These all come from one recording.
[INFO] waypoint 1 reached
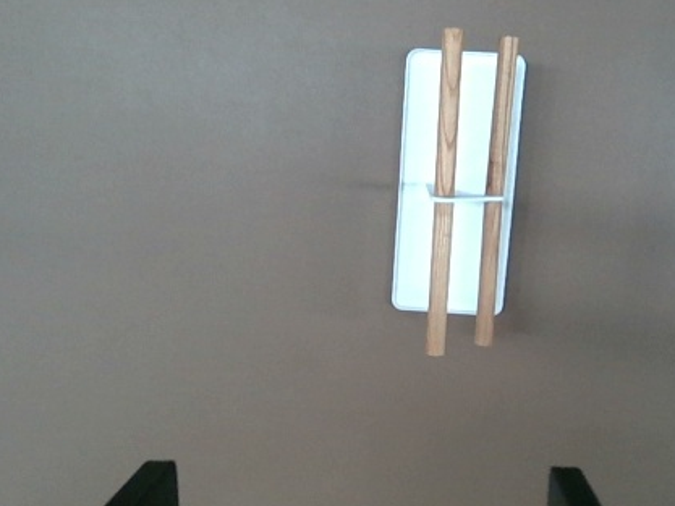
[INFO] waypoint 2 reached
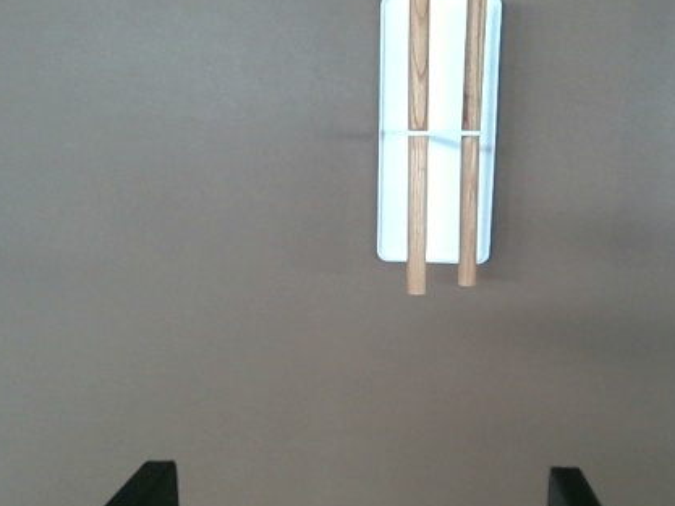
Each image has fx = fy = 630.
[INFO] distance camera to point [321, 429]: 643mm
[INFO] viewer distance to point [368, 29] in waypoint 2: 566mm
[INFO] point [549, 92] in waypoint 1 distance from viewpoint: 553mm
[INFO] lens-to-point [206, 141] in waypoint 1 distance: 603mm
